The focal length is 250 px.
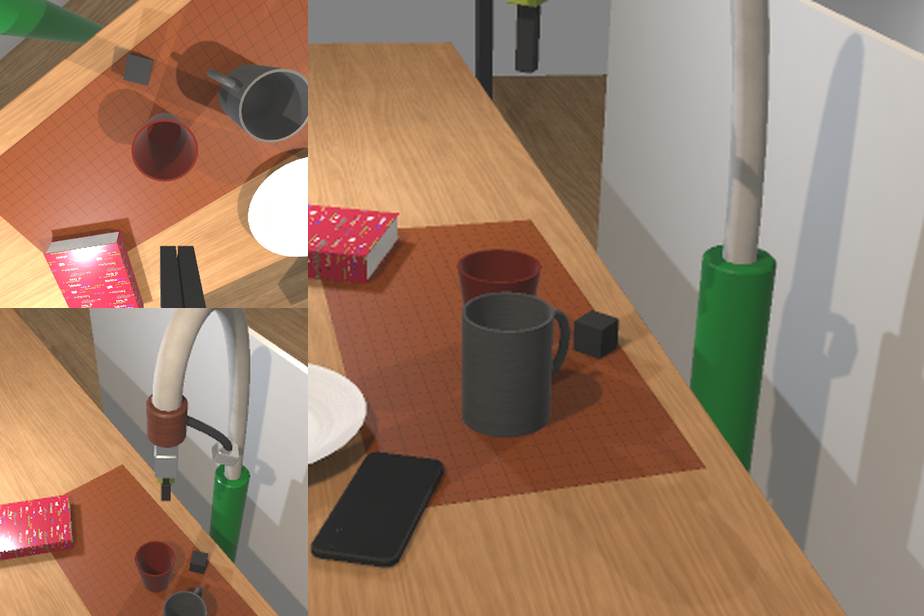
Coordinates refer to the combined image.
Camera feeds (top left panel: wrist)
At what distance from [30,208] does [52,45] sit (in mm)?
1005

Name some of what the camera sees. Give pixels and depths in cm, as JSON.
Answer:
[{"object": "cup", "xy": [164, 148], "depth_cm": 40.4}, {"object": "book", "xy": [95, 271], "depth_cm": 47.2}, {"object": "block", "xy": [138, 69], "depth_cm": 33.6}, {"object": "mug", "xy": [266, 100], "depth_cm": 37.6}]

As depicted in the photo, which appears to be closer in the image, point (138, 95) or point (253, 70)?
point (253, 70)

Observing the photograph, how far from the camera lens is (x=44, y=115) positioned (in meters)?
0.398

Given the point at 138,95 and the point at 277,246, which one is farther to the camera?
the point at 277,246

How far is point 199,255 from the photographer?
1.626 ft

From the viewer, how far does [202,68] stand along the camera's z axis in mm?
365

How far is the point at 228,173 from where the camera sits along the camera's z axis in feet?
1.401

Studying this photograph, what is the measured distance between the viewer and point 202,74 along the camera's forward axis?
0.369m

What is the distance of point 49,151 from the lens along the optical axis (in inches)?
16.55

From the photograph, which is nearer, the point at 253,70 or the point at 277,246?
the point at 253,70

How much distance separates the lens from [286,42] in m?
0.349

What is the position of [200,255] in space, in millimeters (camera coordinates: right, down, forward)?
(93, 200, 496)

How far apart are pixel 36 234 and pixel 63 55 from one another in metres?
0.997

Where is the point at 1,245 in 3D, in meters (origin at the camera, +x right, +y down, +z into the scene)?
(-0.298, 0.178, 0.498)

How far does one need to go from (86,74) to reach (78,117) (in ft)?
0.219

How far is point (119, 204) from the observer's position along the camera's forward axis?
0.455 m

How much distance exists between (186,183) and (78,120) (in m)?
0.207
